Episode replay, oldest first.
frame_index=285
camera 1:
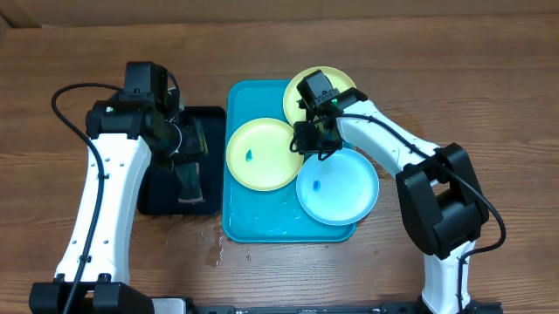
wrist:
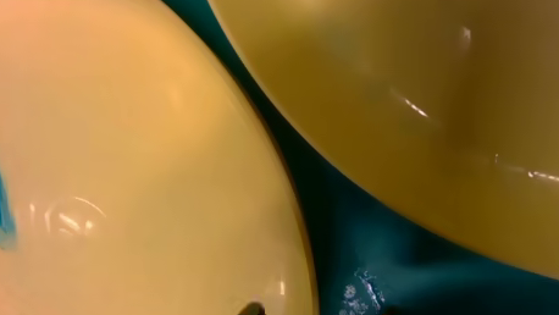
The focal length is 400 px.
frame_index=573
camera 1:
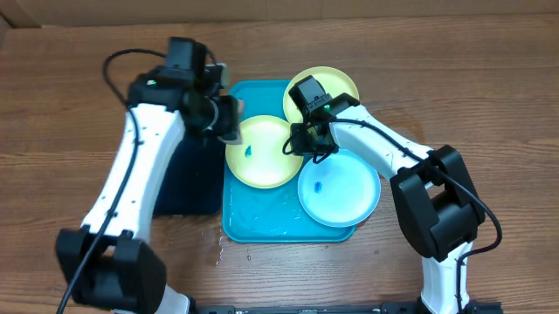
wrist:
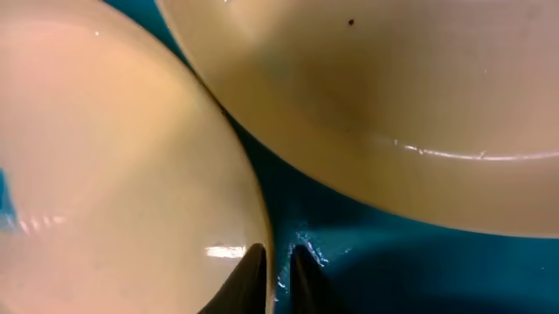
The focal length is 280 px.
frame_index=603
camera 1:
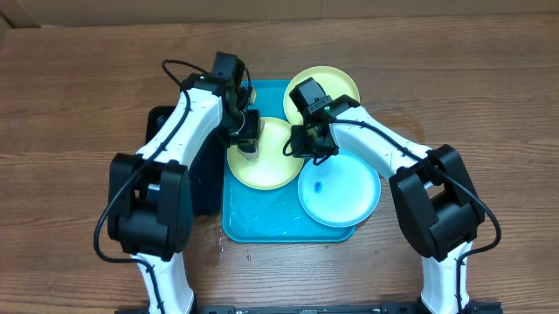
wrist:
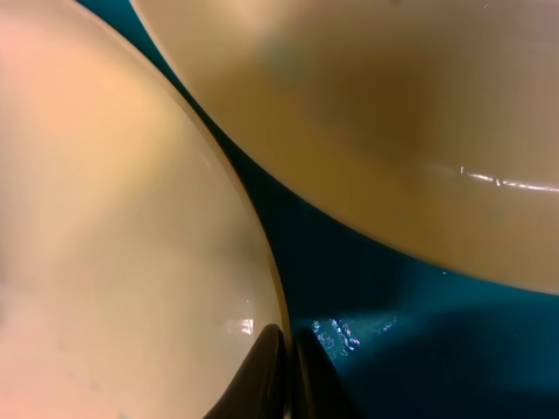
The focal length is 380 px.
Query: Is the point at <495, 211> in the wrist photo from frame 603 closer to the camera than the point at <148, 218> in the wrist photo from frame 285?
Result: yep
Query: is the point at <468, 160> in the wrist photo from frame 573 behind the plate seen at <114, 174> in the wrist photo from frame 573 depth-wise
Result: nope
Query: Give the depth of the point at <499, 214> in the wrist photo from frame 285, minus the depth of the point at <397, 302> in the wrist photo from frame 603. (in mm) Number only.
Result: -22
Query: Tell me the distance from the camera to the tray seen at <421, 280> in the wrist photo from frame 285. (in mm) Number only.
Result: 104
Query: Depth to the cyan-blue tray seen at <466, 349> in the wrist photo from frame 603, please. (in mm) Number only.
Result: 98
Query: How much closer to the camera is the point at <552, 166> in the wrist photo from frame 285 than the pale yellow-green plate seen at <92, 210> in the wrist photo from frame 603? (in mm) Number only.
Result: 32
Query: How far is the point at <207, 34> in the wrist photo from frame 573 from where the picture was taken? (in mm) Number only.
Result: 86
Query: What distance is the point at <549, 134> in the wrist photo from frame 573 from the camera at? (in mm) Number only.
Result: 75
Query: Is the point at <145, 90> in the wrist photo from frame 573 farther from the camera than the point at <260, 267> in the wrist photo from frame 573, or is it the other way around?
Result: point at <145, 90> in the wrist photo from frame 573
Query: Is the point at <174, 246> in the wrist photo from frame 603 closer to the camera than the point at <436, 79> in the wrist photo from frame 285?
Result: nope
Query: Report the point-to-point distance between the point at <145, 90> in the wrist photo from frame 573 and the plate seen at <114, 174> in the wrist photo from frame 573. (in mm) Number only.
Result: 41
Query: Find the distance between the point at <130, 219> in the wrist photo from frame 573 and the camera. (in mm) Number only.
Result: 124
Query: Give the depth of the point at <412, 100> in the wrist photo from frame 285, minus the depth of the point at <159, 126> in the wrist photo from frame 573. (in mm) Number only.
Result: -20
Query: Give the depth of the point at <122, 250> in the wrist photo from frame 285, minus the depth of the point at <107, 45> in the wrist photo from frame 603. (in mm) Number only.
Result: 42
